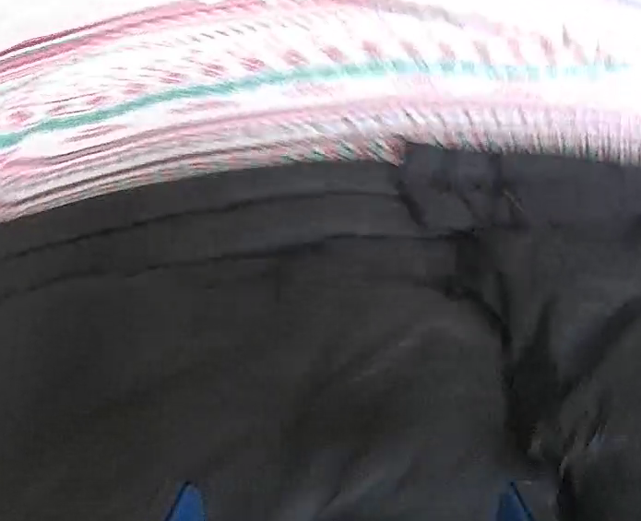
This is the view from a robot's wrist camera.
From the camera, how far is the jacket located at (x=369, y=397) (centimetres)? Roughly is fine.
about 19 centimeters
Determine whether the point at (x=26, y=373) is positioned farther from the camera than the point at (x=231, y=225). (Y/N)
N
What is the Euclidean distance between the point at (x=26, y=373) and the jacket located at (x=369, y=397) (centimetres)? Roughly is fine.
about 13 centimeters
